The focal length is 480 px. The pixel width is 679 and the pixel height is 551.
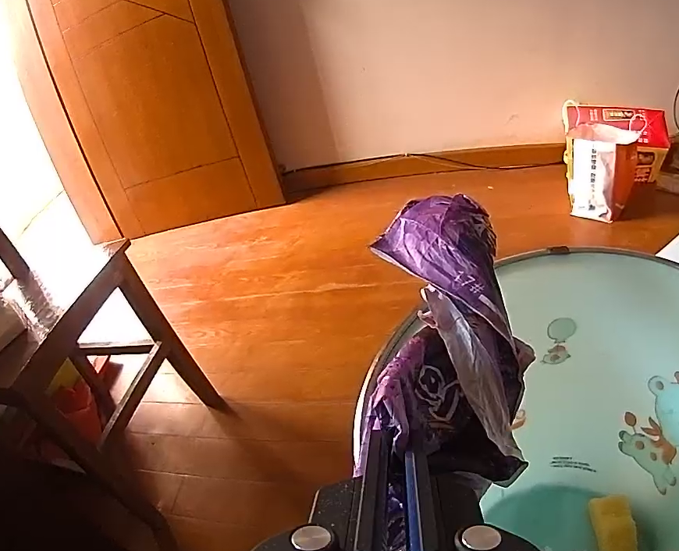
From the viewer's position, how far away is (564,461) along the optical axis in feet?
1.104

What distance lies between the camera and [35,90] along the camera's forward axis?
1650 mm

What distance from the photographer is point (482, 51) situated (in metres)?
1.476

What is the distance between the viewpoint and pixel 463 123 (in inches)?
64.89

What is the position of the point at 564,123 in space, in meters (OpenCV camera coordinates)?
(0.740, -0.532, 1.447)

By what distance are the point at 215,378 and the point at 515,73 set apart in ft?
4.485

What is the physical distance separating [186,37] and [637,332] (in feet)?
5.453

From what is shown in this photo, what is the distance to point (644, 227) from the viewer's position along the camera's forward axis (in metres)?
1.231

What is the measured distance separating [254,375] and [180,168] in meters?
1.023

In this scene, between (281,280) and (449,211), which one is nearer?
(449,211)

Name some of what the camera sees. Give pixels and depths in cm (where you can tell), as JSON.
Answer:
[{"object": "yellow sponge-like block", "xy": [614, 517]}, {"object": "wooden floor", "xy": [254, 298], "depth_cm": 140.9}, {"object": "purple bag", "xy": [456, 329], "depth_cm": 15.3}]

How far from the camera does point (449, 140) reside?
169.8 centimetres

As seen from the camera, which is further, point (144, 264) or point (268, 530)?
point (144, 264)

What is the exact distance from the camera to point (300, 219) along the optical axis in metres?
1.716

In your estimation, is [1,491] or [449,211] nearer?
[449,211]

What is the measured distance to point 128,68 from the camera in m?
1.563

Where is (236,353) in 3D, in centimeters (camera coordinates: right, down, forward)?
(-27.0, 19.8, 123.0)

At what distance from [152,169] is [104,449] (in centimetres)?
132.8
